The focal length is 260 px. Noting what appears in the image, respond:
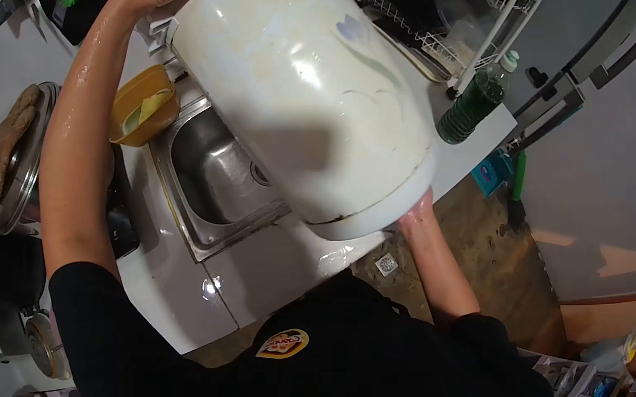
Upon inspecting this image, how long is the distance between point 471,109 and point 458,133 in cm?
8.8

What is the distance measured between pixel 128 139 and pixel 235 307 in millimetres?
411

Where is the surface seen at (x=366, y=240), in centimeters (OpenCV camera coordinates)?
(9.1, 8.0, 47.4)

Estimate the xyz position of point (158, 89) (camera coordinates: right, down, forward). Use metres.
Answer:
(-0.391, -0.262, 0.502)

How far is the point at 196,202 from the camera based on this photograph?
58.3 centimetres

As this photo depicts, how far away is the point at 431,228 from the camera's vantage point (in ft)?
1.142

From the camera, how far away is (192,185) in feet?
1.951

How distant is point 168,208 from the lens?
1.525ft

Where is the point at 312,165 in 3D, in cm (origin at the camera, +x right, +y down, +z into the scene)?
(-0.5, -3.1, 24.6)

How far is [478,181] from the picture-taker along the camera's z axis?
4.644 ft

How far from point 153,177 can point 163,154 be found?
0.194 ft

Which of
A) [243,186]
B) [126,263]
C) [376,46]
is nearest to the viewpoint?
[376,46]

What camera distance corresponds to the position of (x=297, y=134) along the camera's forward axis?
23.1cm

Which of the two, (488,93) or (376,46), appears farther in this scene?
(488,93)

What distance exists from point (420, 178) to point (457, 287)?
18.5cm

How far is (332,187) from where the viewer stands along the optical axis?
258 millimetres

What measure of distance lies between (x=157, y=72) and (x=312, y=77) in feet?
1.542

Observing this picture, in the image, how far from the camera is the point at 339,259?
462 mm

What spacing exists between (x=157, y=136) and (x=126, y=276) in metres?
0.331

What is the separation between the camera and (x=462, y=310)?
12.42 inches

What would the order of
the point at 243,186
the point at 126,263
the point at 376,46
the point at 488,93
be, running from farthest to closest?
the point at 243,186 → the point at 126,263 → the point at 488,93 → the point at 376,46

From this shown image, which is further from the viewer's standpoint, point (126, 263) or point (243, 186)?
point (243, 186)
